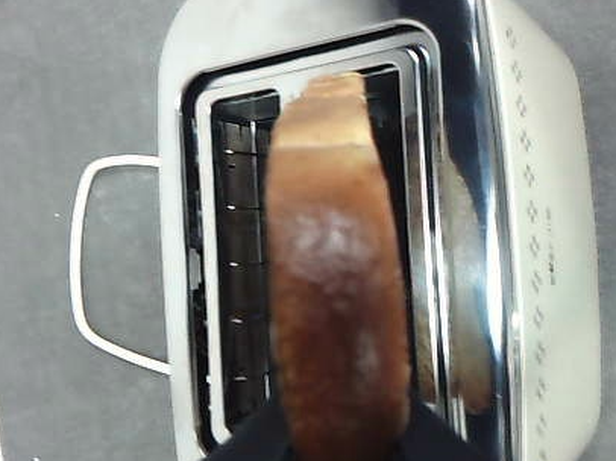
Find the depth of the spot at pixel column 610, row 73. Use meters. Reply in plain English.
The spot at pixel column 610, row 73 lies at roughly 0.372 meters from the camera.
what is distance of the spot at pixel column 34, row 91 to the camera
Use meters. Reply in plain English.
In camera coordinates, the spot at pixel column 34, row 91 has a depth of 0.633 meters.
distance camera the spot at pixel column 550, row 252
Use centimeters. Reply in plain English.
The z-distance from the camera to the spot at pixel column 550, row 252 is 27.5 centimeters.
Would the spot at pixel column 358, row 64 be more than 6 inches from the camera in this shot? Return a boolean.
True
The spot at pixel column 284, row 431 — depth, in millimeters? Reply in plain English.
The spot at pixel column 284, row 431 lies at roughly 98 millimeters from the camera.
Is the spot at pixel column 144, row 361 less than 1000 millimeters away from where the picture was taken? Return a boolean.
True
